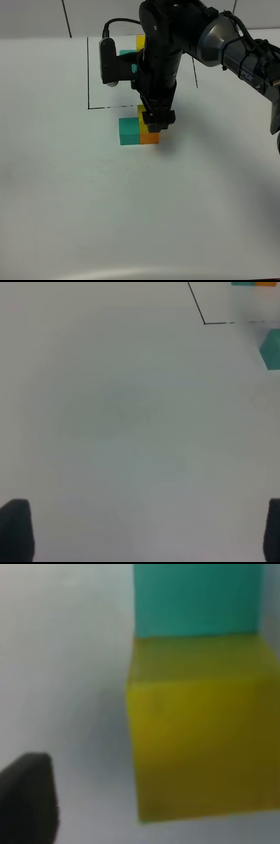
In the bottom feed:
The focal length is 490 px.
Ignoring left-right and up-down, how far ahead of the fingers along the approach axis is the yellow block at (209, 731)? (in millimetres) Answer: 13
